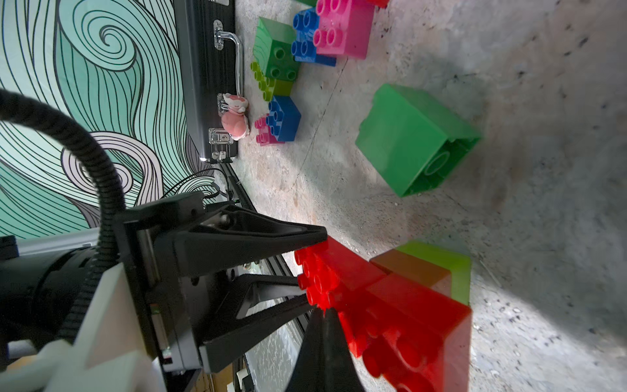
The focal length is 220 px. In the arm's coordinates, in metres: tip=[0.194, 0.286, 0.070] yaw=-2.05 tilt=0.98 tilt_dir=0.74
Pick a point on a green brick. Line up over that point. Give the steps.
Green brick: at (414, 139)
Where the gripper would land: (414, 271)
Gap right in the picture: about 0.017 m
Gap up in the picture: about 0.072 m
Picture right, in the arm's axes = (cos(yaw), sin(yaw)) = (cos(-2.05), sin(-2.05)) = (-0.461, -0.887)
Picture up, in the arm's axes = (-sin(yaw), cos(yaw)) = (0.887, -0.461)
Move = gap right * picture right + gap up * picture up = 0.017 * (-0.461, -0.887) + 0.072 * (0.887, -0.461) = (0.056, -0.048) m
Target = tip + move = (0.194, 0.286) + (0.056, -0.048) = (0.250, 0.238) m
Length of the move = sqrt(0.056^2 + (-0.048)^2) = 0.074 m
Lined up before the move (within 0.02 m)? 0.074 >= 0.02, so no
